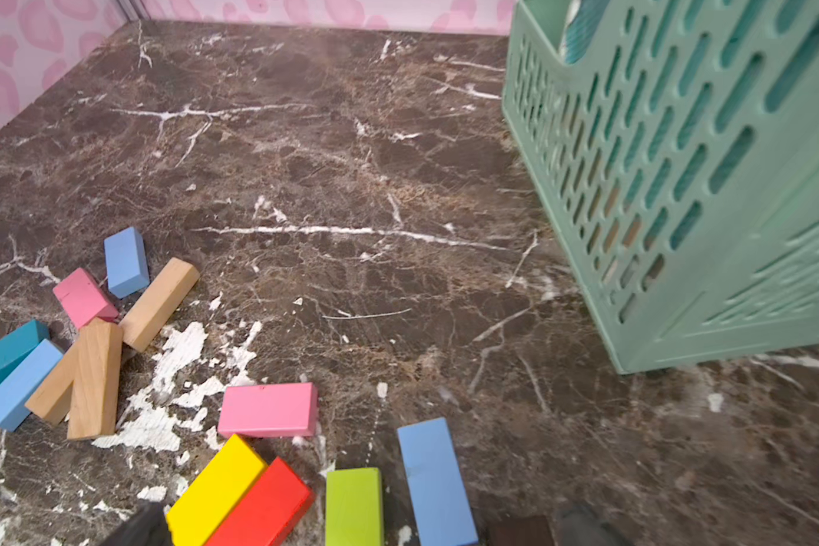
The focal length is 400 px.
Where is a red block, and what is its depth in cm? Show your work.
Pixel: (253, 531)
Endpoints: (234, 508), (279, 545)
Size in pixels = sqrt((279 - 234)**2 + (545 - 508)**2) = 58 px
True size ~ 3.3 cm
Distance = focal length * true size / size in pixels = 400 * 3.3 / 58 = 22.8 cm
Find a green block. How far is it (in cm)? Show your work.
Pixel: (354, 514)
Endpoints: (325, 537), (383, 537)
Size in pixels = 383 - 325 = 58 px
True size ~ 3.1 cm
Distance = focal length * true size / size in pixels = 400 * 3.1 / 58 = 21.4 cm
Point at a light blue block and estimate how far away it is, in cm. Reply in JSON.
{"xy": [5, 406], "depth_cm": 29.2}
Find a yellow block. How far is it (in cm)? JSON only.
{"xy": [233, 470], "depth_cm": 23.9}
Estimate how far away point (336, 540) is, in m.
0.210
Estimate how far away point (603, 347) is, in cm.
25.0
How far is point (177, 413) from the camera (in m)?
0.280
